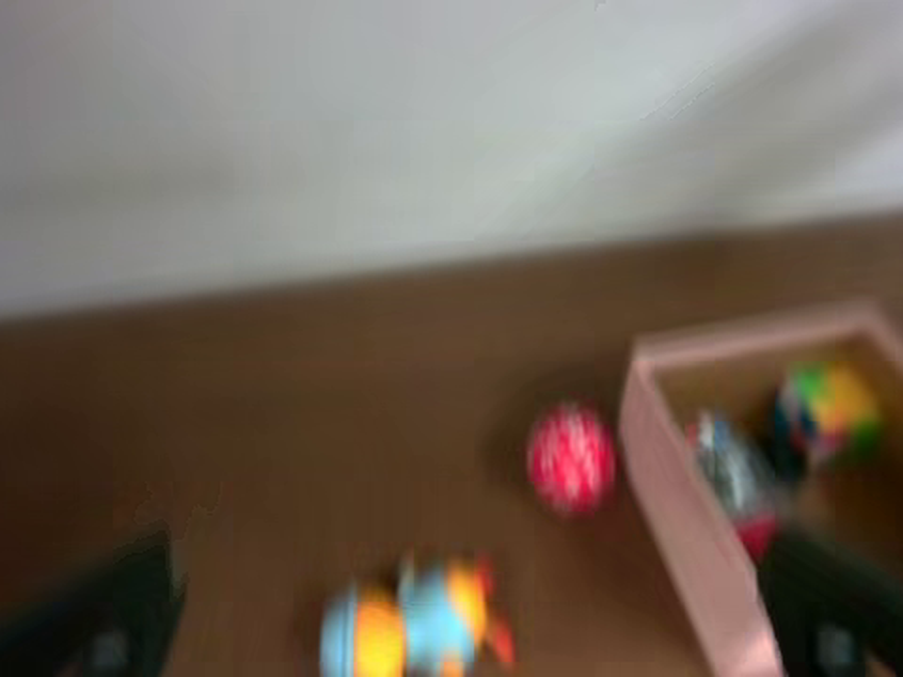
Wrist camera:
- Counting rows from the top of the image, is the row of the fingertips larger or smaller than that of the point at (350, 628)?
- The row number is smaller for the fingertips.
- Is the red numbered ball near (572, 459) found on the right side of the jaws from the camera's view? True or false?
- true
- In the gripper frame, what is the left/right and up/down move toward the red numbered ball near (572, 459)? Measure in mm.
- It's 67 mm to the right and 190 mm down in the gripper's frame.
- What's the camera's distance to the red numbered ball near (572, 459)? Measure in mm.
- Somewhere near 427 mm.
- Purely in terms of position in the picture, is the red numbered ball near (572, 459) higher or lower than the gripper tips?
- In the picture, the red numbered ball near (572, 459) appears higher than the gripper tips.
